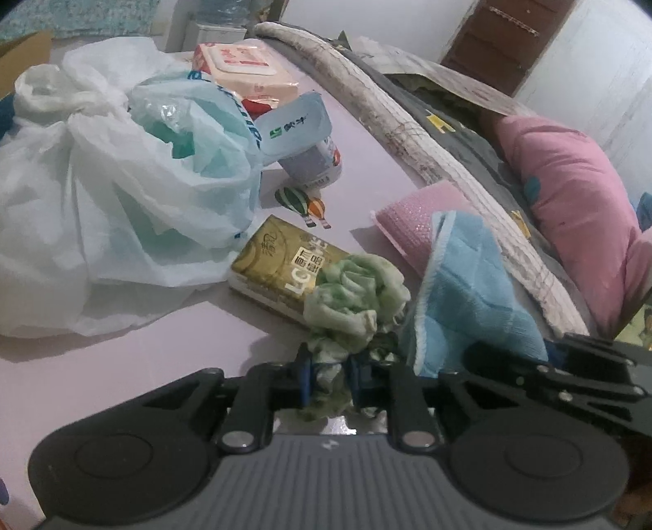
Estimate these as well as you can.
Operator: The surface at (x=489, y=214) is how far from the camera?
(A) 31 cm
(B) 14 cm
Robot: (A) 31 cm
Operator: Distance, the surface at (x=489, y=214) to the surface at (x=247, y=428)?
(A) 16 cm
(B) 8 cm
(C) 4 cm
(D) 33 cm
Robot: (D) 33 cm
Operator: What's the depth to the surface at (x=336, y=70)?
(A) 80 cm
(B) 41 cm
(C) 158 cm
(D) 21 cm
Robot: (B) 41 cm
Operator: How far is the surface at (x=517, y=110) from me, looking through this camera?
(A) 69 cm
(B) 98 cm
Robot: (A) 69 cm
